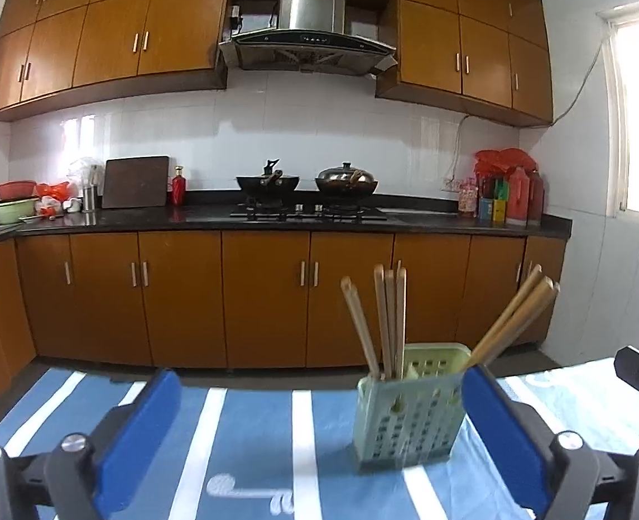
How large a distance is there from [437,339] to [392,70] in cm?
146.9

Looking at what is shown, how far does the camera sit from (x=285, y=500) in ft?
1.009

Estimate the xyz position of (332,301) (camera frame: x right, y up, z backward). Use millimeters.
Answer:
(61, -188, -1564)

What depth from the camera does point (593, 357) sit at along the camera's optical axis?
1.433m

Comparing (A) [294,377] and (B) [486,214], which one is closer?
(A) [294,377]

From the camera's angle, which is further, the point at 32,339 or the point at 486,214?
the point at 486,214

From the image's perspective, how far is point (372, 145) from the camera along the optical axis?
1.995 m

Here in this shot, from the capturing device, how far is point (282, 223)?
1.442 meters

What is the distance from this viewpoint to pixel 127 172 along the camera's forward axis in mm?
1746

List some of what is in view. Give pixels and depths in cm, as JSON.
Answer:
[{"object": "dark worktop", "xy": [211, 215], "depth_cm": 153.7}, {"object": "cabinets", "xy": [128, 23], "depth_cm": 126.5}]

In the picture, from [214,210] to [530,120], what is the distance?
6.631 feet

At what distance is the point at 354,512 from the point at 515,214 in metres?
2.001

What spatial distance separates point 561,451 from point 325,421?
43.6cm

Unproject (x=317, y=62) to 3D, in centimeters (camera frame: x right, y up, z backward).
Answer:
(-1.1, 108.7, -167.1)

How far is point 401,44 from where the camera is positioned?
59.71 inches

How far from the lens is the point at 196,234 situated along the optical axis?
1.397 m

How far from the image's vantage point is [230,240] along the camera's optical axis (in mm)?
1425

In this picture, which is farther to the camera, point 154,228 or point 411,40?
point 411,40
